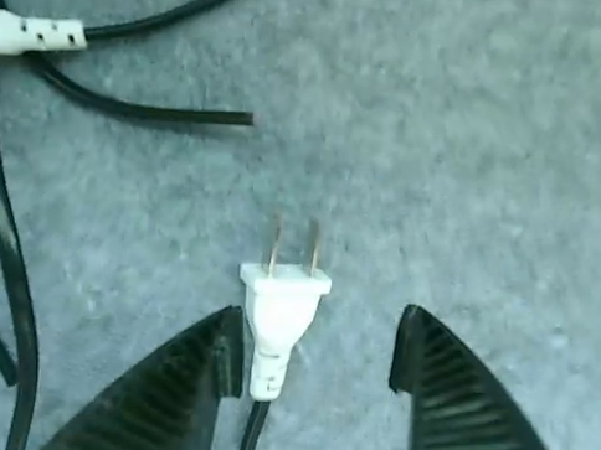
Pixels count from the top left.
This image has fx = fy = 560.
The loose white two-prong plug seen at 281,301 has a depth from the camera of 0.14 m.
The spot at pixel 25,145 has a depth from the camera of 0.16 m.
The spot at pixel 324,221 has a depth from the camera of 0.16 m.
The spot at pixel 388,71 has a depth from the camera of 0.16 m.
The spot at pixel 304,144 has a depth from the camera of 0.16 m.
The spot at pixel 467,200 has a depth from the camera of 0.16 m.
